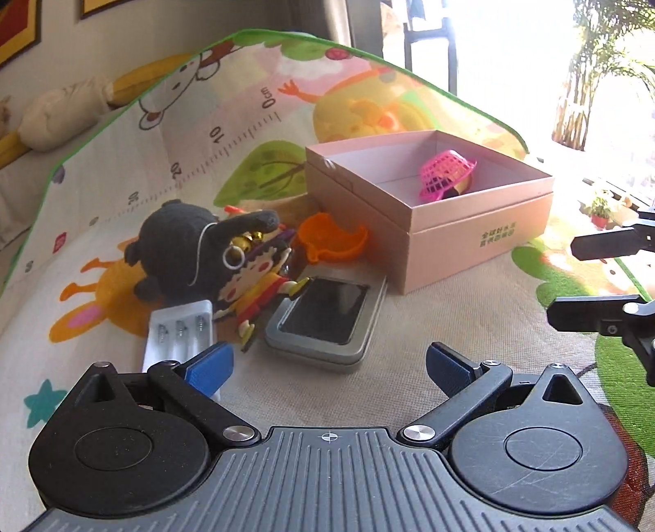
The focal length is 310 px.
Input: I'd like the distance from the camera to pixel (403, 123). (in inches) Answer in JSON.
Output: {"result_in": 17.0}
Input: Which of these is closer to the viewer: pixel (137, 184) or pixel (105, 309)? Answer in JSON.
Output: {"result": "pixel (105, 309)"}
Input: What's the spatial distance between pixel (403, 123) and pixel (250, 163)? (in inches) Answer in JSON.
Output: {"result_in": 9.7}
